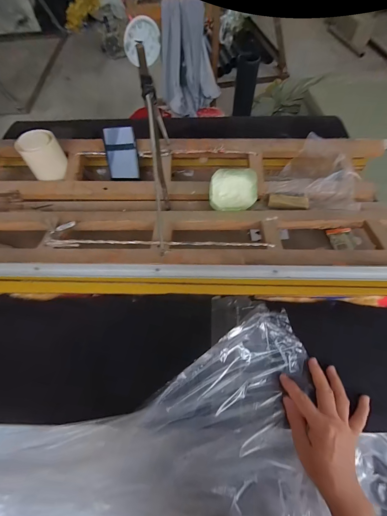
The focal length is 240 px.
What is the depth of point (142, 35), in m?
0.960
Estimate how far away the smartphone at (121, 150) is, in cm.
56.3
